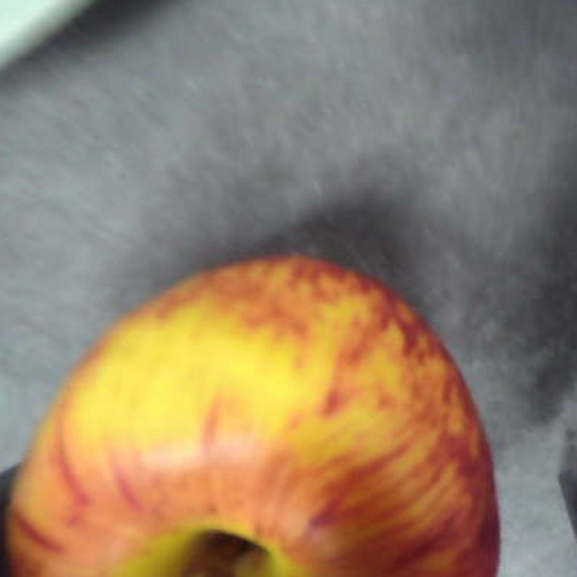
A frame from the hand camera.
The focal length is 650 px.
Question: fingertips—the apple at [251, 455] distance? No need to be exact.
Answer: Approximately 6 centimetres

